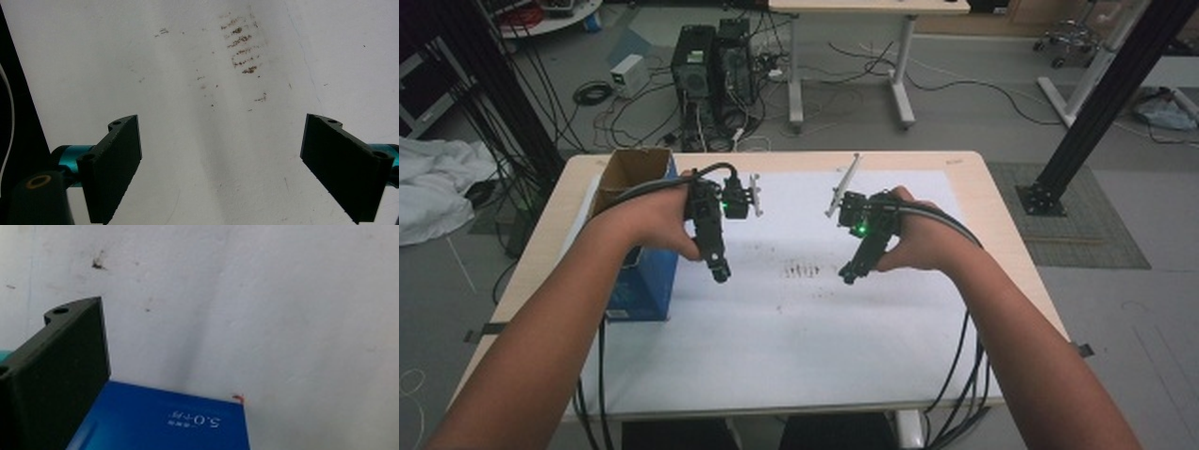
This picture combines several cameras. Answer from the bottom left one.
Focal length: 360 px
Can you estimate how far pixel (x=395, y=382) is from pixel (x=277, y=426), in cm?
Approximately 9.5 cm.
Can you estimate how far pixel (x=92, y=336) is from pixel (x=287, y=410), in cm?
Approximately 20.4 cm.
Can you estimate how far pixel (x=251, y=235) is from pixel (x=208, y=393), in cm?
Approximately 11.8 cm.
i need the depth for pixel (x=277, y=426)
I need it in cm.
The camera is 27.5 cm from pixel (x=277, y=426).
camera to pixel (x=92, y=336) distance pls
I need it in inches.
Pixel (x=92, y=336) sits about 3.8 in away.
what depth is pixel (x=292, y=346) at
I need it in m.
0.250 m.
